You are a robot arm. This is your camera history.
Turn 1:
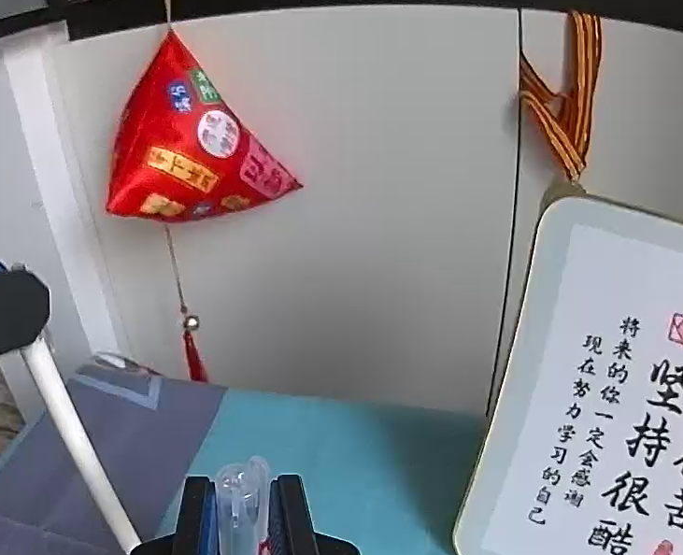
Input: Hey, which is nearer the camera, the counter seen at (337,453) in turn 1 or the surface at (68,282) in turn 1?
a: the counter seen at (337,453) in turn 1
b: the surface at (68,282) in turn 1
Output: a
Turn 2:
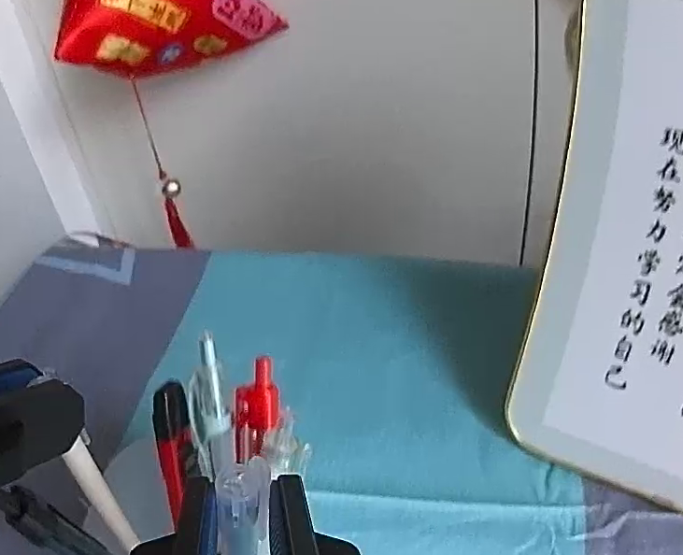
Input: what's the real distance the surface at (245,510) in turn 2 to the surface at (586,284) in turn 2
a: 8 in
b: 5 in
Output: a
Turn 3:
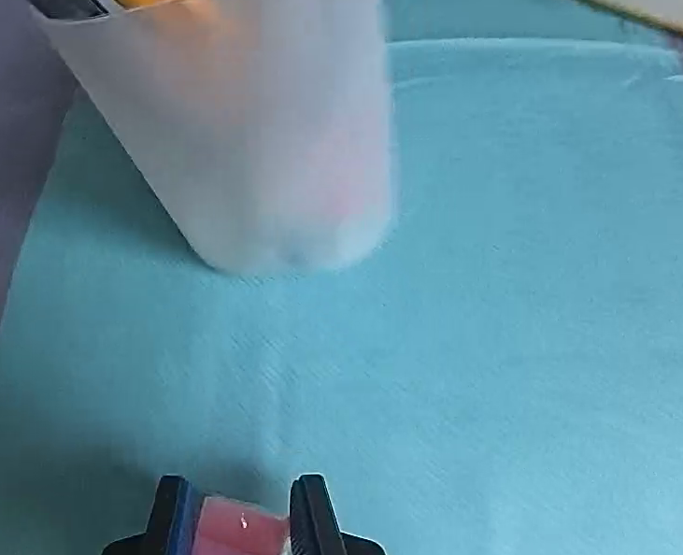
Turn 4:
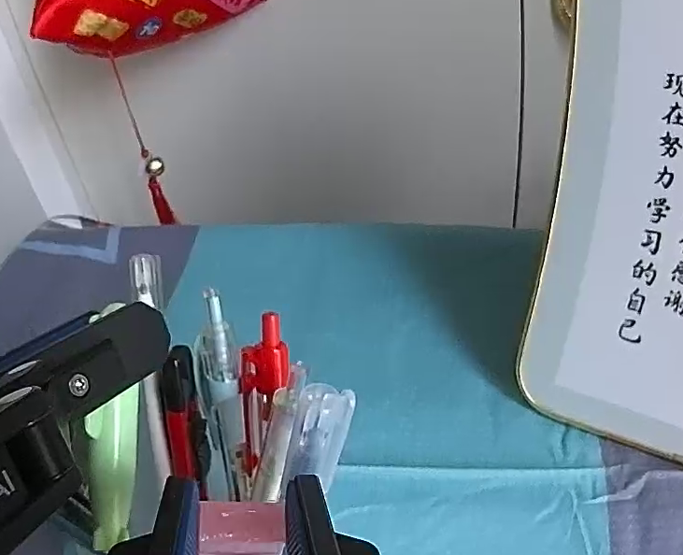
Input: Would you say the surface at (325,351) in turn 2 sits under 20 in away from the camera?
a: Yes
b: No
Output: a
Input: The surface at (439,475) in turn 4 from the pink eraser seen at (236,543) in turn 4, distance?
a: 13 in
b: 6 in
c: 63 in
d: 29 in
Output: b
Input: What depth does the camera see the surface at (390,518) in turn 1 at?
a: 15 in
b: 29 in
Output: a
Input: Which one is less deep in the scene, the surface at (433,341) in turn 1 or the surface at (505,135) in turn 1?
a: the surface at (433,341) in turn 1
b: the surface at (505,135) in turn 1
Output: b
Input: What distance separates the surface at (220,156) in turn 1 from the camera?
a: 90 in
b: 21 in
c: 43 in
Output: b
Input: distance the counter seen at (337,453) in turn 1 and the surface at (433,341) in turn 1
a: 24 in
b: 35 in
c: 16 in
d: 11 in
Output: d
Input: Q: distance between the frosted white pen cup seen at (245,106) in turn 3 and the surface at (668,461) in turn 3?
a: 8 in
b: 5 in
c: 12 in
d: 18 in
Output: b
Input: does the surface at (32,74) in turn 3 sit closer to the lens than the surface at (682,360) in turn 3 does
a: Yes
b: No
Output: b
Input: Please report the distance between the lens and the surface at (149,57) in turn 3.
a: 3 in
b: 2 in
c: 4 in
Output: c
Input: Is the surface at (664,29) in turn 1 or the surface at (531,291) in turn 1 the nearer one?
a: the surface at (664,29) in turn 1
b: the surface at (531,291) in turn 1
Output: b
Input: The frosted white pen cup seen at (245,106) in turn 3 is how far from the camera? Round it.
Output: 5 in
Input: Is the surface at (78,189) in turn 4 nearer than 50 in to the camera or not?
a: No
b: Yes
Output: b
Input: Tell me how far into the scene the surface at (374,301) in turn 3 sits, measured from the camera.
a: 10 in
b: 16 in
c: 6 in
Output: c
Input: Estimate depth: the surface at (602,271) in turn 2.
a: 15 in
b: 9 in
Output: b
